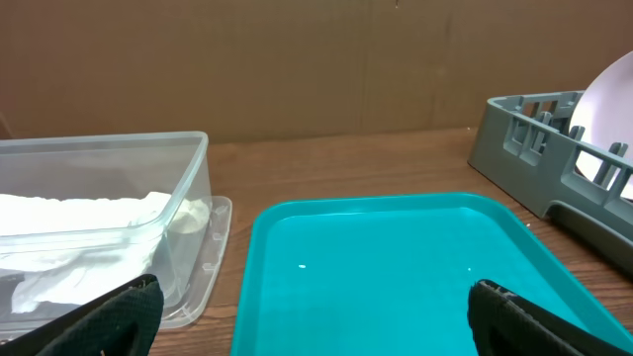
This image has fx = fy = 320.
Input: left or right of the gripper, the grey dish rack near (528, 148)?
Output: From what I can see, right.
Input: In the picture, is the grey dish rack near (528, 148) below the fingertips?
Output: No.
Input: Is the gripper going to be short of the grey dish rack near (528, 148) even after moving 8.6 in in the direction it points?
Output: yes
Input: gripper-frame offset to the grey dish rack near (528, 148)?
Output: It's 10.7 in right, 2.9 in down and 12.4 in forward in the gripper's frame.
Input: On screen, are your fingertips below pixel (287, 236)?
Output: Yes.
